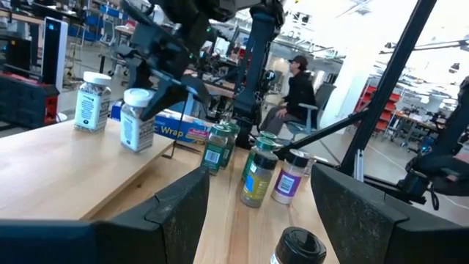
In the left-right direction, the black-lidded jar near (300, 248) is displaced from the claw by 2.0 in right.
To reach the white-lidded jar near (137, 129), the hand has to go left.
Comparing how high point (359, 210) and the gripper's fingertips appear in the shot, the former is lower.
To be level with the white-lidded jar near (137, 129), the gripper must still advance 11.6 in.
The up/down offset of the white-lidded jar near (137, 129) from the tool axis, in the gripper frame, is 3.1 in down.
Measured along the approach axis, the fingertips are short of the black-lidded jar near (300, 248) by 2.9 in.
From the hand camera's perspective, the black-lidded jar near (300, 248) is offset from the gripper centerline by 4.8 in down.
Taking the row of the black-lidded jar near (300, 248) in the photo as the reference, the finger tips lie above it.
